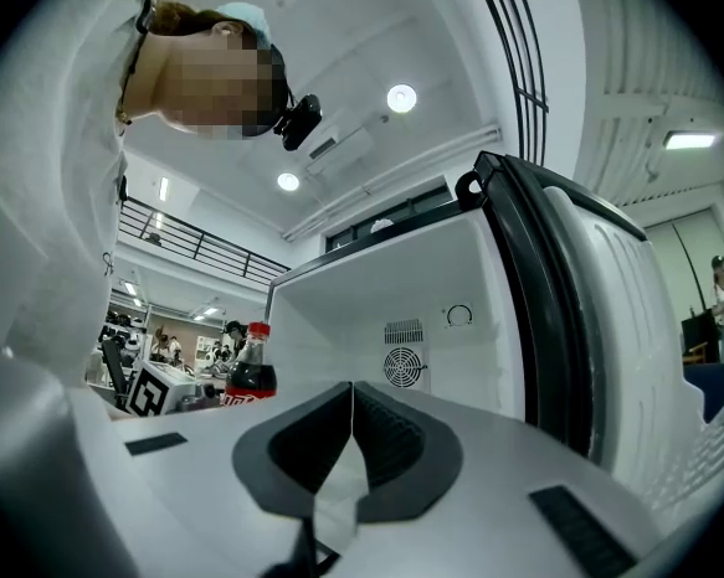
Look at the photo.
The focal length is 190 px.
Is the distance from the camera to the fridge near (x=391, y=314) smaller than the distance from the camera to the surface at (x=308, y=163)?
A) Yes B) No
A) Yes
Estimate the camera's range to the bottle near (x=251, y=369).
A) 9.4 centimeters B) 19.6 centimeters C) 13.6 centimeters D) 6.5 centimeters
B) 19.6 centimeters
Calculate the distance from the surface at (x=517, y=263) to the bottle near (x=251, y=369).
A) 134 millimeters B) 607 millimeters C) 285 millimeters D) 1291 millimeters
C) 285 millimeters
